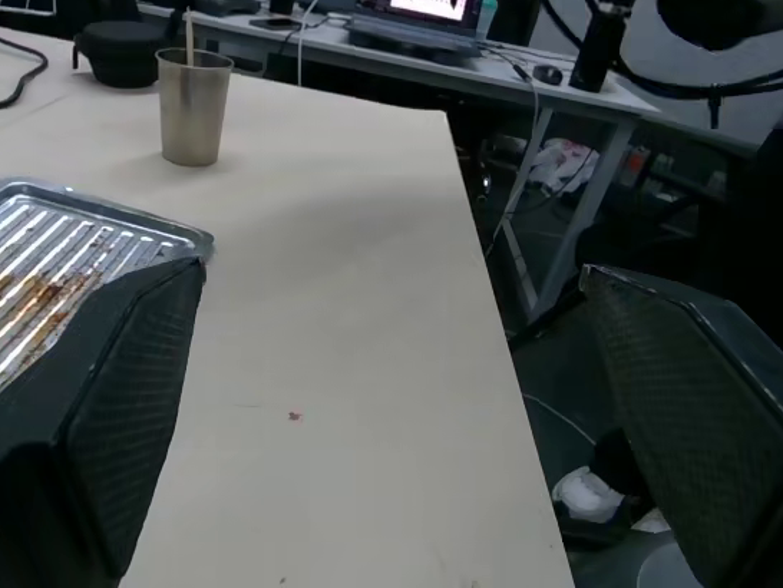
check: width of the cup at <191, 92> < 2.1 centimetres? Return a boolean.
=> false
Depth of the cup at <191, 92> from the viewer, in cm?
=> 45.2 centimetres
